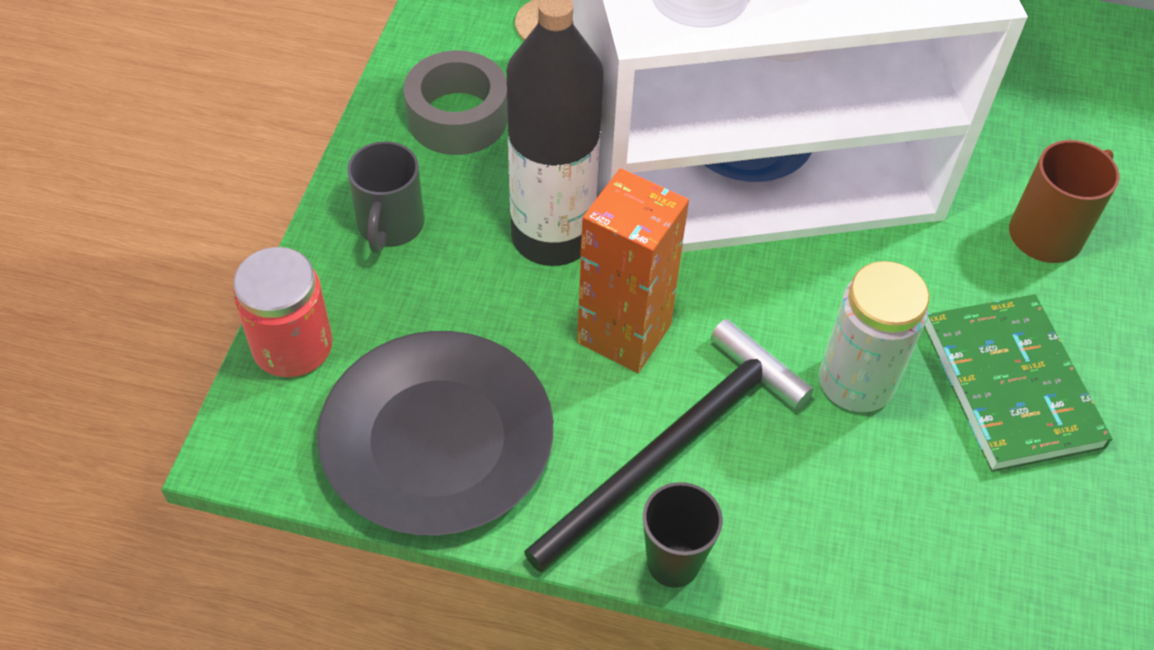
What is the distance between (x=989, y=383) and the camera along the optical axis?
124.2 centimetres

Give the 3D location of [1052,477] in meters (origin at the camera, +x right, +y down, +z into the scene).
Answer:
(0.444, 0.142, 1.208)

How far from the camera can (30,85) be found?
2.587 metres

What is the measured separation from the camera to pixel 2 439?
2130mm

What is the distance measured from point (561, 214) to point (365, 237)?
22.0 cm

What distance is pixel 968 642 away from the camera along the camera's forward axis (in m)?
1.114

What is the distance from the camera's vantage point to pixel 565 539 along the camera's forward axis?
113.5 cm

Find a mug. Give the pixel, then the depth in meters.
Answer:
(389, 209), 1.295 meters

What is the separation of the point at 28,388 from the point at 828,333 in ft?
4.864

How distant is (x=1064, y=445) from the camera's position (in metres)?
1.206

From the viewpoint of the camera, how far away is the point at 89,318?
2270 mm

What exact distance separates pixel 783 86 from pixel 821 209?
0.153 metres

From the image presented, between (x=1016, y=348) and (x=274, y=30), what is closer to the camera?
(x=1016, y=348)

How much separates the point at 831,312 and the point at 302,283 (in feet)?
1.724

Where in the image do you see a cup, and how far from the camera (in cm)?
(679, 529), 114.5 cm

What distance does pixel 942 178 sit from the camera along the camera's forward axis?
134.0 cm

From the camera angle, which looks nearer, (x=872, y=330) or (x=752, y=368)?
(x=872, y=330)

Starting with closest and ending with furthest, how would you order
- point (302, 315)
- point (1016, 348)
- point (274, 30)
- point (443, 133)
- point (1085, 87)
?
point (302, 315)
point (1016, 348)
point (443, 133)
point (1085, 87)
point (274, 30)

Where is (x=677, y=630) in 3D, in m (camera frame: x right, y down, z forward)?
(0.153, 0.465, 1.970)
